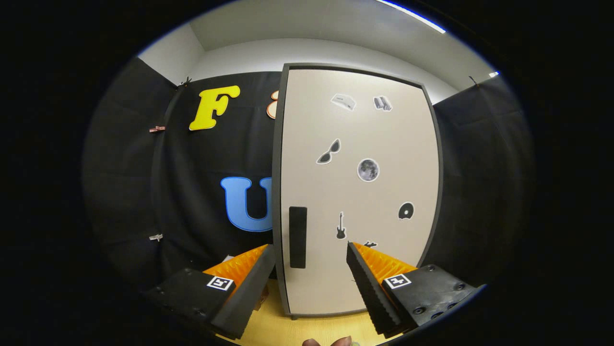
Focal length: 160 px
| the cabinet at (360, 192) distance from viewpoint | 27.6 centimetres |
| the dark vertical handle at (298, 237) distance from viewpoint | 27.7 centimetres |
| point (426, 194) distance from viewpoint | 27.4 centimetres |
| point (294, 138) distance from viewpoint | 27.5 centimetres |
